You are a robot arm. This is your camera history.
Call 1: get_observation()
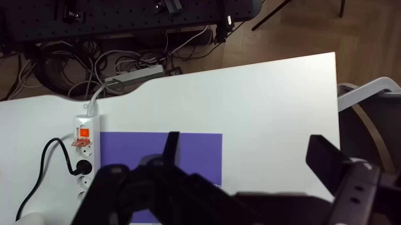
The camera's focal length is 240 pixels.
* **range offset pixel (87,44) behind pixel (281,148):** 622 mm.
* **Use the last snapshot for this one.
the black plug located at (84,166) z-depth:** 571 mm.
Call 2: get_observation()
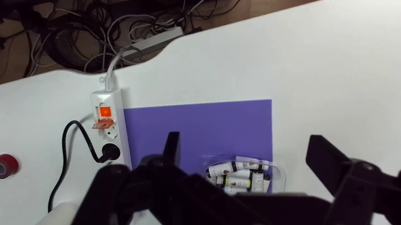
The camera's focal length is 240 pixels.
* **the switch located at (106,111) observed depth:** 473 mm.
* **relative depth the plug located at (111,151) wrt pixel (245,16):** -640 mm.
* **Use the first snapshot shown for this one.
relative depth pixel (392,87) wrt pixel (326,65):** 168 mm.
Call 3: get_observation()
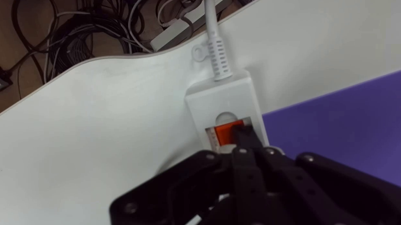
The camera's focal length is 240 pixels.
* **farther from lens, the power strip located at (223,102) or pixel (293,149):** Pixel (293,149).
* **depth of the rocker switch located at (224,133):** 164 mm.
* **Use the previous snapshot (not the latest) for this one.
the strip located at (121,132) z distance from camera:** 492 mm.
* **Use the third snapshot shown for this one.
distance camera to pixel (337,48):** 181 mm.
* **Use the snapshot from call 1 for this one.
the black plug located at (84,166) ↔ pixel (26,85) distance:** 992 mm.
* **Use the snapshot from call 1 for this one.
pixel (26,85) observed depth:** 1271 mm.
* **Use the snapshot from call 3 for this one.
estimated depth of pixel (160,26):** 843 mm.
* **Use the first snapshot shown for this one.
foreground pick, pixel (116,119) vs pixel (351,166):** Pixel (351,166).
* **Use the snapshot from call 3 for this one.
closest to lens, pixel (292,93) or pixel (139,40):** Pixel (292,93).
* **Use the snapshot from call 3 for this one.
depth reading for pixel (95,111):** 205 mm.
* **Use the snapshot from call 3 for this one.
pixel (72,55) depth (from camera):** 896 mm.
